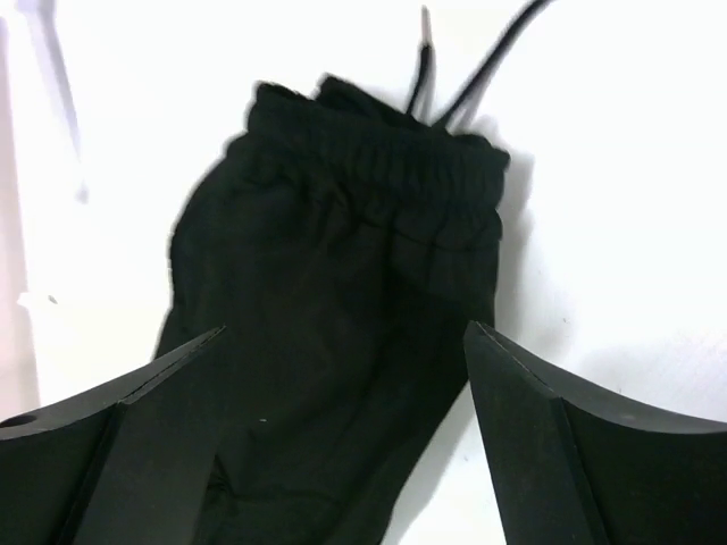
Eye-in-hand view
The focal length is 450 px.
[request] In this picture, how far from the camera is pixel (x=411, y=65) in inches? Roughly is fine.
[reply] 9 inches
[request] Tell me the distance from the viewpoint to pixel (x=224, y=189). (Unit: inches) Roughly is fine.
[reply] 10 inches
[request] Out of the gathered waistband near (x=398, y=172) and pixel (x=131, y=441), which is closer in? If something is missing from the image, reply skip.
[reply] Pixel (x=131, y=441)
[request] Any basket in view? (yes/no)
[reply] No
